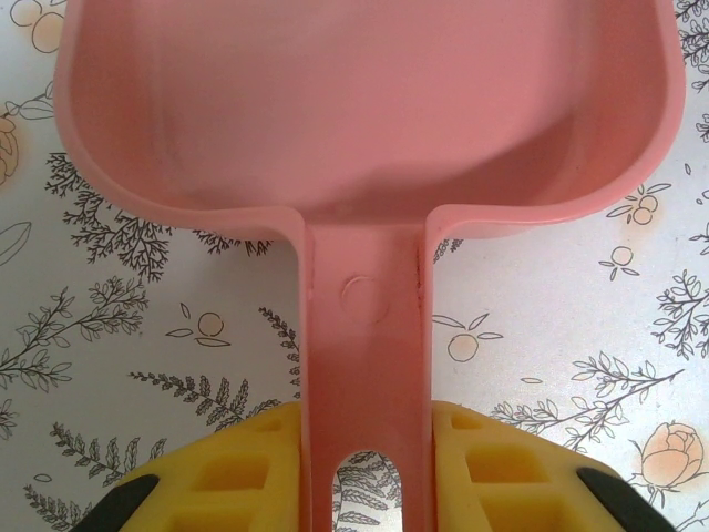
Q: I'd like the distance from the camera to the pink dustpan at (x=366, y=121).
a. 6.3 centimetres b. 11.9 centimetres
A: b. 11.9 centimetres
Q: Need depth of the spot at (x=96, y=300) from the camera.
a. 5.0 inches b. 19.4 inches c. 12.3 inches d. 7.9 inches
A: a. 5.0 inches
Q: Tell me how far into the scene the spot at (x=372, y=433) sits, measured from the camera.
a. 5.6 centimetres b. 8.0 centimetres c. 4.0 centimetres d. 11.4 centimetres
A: b. 8.0 centimetres
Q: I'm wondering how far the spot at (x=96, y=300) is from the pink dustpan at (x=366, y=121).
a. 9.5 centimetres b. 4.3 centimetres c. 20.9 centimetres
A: a. 9.5 centimetres
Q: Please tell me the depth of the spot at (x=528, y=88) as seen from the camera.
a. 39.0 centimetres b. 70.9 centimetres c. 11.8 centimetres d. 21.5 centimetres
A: c. 11.8 centimetres
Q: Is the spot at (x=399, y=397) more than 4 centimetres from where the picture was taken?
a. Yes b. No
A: a. Yes
